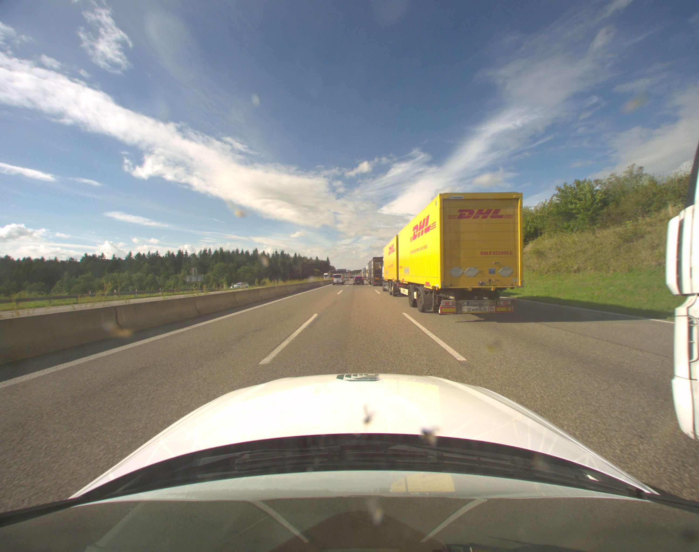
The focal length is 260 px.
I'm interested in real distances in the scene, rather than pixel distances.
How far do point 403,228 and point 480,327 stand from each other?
761 centimetres

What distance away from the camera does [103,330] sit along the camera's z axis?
680 centimetres

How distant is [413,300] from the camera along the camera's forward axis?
1228 centimetres

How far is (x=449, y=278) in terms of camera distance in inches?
318

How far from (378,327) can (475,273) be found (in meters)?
3.45

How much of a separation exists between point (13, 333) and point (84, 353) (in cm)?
131

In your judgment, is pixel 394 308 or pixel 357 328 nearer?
pixel 357 328

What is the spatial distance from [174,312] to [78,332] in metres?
3.28

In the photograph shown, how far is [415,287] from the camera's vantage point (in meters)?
12.5

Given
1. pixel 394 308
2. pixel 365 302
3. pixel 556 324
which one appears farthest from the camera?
pixel 365 302

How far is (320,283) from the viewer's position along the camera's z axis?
46.9 metres

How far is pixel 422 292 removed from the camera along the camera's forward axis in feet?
34.5

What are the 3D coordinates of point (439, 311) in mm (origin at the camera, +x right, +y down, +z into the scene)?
(2663, 1155, 8165)

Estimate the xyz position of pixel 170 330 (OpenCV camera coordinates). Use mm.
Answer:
(-5369, 1614, 7623)

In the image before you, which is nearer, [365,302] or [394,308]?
[394,308]

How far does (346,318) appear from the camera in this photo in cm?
918

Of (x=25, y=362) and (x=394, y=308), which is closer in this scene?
(x=25, y=362)

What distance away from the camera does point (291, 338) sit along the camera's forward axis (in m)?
6.33

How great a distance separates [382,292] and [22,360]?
66.7 ft

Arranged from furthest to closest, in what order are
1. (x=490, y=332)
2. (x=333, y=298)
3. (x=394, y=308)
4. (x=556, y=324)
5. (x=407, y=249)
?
(x=333, y=298) > (x=407, y=249) > (x=394, y=308) > (x=556, y=324) > (x=490, y=332)

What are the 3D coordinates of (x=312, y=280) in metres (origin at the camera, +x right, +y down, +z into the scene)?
(-6.50, 0.95, 41.09)

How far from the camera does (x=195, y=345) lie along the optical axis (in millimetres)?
5878

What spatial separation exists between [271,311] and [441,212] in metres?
8.15
